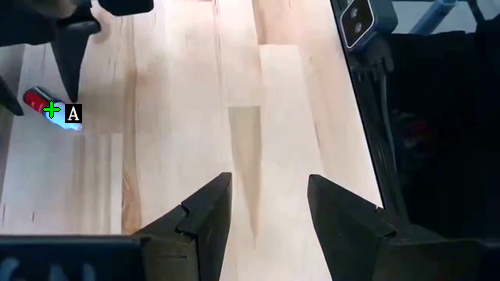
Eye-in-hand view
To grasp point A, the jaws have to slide left.
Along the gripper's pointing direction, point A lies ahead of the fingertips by 0.107 meters.
